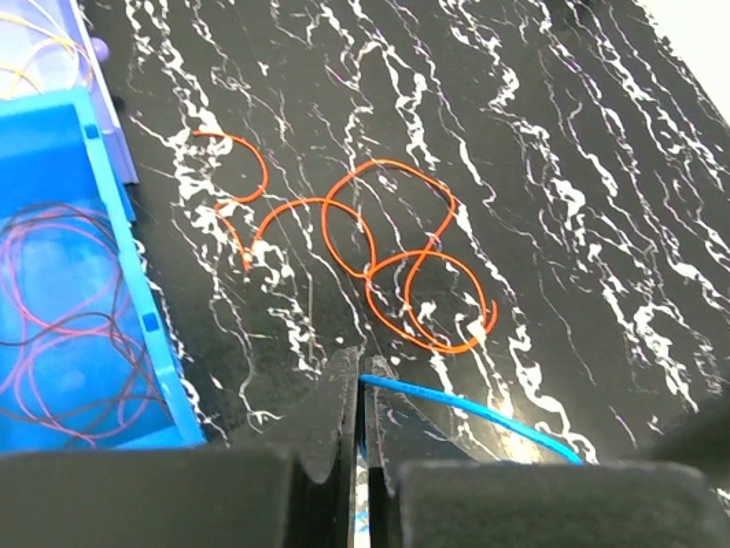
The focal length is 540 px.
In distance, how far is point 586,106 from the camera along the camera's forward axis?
0.598 metres

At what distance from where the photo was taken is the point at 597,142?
581 mm

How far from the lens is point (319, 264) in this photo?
462 millimetres

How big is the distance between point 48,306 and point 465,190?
37.2cm

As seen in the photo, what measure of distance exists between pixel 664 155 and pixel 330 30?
391 mm

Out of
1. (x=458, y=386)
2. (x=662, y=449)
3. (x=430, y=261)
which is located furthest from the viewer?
(x=430, y=261)

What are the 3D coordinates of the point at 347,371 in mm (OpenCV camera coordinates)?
(-4, 23, 126)

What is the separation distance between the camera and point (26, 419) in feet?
1.203

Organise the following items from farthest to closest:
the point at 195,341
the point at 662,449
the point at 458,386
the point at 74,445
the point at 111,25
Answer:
the point at 111,25, the point at 458,386, the point at 195,341, the point at 74,445, the point at 662,449

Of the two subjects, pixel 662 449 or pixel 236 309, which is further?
pixel 236 309

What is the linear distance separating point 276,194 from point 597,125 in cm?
36.4

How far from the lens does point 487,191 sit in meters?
0.526

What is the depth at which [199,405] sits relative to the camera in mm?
399

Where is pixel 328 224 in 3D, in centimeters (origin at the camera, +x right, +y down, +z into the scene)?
(-3.2, -4.3, 47.8)

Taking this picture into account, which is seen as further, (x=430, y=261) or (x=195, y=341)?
(x=430, y=261)

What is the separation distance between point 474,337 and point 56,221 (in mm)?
354

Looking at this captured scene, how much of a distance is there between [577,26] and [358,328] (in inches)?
18.65

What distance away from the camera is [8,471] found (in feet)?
0.109

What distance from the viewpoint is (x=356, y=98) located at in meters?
0.539

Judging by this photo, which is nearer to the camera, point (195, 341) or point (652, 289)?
point (195, 341)

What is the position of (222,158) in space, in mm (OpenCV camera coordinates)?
(-127, -103, 484)

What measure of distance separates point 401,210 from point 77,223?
0.273 metres

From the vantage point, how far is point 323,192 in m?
0.490
